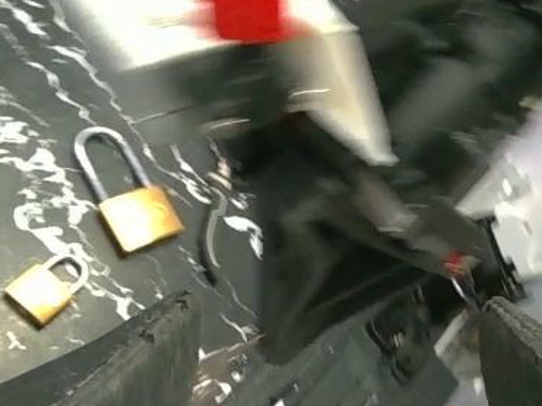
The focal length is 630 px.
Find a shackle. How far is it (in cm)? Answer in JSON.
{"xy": [97, 133], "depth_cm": 54.4}
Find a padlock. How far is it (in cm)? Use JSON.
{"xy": [140, 216], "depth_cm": 52.5}
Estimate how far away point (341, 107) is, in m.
0.15
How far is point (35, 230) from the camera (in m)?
0.48
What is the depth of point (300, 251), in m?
0.20
